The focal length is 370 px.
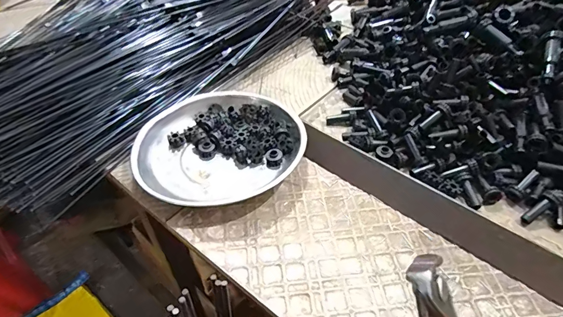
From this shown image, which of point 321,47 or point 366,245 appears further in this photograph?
point 321,47

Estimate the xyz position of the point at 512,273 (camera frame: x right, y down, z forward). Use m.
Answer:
(0.203, 0.100, 0.324)

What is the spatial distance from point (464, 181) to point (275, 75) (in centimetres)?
30.7

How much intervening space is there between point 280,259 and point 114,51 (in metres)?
0.356

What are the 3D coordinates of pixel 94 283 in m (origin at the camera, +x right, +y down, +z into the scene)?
(-0.582, 0.390, 1.152)

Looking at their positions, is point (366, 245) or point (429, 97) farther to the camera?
point (429, 97)

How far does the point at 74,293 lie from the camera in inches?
43.72

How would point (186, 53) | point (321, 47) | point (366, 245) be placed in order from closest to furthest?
1. point (366, 245)
2. point (186, 53)
3. point (321, 47)

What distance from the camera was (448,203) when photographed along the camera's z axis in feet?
1.164

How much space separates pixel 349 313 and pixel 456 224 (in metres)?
0.136

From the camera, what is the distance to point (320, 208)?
38.0 cm

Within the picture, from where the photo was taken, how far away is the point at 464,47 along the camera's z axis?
480 mm

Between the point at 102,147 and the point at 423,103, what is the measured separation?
384 mm

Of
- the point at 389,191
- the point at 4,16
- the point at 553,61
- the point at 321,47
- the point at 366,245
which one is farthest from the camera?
the point at 4,16

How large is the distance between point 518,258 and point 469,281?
0.156 ft

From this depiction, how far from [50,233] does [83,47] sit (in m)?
1.060

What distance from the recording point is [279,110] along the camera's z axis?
0.458m

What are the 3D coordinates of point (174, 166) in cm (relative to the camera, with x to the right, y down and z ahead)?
(-12.3, 0.9, 42.3)

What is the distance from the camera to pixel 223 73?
52.4 centimetres

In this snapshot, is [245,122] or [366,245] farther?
[245,122]

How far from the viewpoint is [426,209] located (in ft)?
1.197

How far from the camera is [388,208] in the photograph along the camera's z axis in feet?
1.246

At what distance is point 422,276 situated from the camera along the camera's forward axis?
178mm
